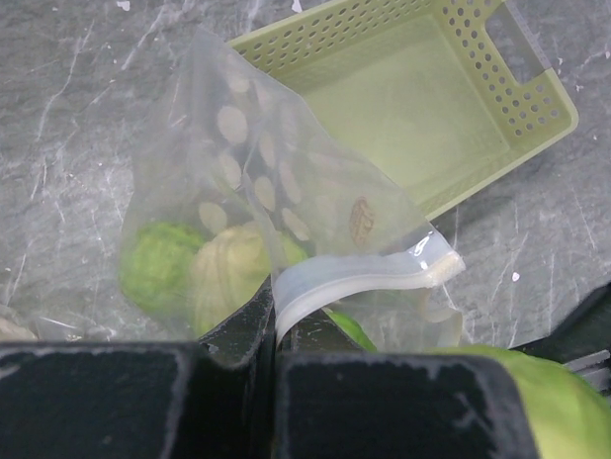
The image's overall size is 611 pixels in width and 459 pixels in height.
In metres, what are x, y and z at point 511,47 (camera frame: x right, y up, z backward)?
(0.256, 0.225, -0.476)

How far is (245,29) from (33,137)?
233mm

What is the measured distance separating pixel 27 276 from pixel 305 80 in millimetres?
323

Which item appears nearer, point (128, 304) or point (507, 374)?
point (507, 374)

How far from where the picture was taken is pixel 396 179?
417 millimetres

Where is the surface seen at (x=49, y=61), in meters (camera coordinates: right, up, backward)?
(-0.242, 0.159, -0.362)

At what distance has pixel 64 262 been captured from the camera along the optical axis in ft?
1.114

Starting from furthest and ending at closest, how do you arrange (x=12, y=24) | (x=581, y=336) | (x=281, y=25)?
1. (x=12, y=24)
2. (x=281, y=25)
3. (x=581, y=336)

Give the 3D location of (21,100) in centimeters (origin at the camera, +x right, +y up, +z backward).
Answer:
(-26.2, 11.9, -35.2)

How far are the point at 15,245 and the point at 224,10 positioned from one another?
30.7 cm

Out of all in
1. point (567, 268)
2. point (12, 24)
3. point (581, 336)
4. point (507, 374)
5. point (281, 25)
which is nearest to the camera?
point (507, 374)

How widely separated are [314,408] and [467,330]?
42.5 centimetres

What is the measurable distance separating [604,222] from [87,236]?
57.3cm

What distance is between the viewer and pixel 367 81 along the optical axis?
426mm

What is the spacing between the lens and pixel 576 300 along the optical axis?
0.440 meters

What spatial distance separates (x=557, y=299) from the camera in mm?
436

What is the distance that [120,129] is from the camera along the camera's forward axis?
0.366m

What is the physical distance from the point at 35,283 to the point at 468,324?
0.419 metres

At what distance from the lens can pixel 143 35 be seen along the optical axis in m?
0.384

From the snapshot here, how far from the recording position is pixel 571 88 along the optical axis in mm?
486

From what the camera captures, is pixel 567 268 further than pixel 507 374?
Yes

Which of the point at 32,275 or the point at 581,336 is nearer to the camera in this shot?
the point at 581,336

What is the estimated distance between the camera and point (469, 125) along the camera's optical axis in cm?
44.6
